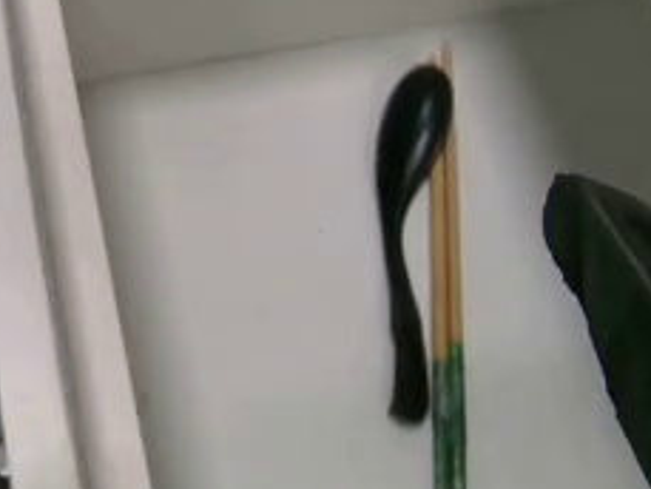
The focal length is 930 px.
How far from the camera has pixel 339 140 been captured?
45.2 centimetres

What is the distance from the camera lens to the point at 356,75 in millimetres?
466

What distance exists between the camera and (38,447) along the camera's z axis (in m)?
0.239

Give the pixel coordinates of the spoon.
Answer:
[407, 359]

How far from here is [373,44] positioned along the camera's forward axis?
1.553 ft

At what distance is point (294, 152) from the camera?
0.448 m

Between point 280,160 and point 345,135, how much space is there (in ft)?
0.112

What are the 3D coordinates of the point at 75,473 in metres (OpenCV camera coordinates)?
(-0.066, 0.060, 0.239)

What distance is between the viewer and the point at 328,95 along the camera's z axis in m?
0.460

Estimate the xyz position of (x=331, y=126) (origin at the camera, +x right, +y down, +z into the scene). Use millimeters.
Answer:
(1, -57, 455)

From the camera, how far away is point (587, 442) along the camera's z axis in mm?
413

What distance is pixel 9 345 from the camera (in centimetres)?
24.8
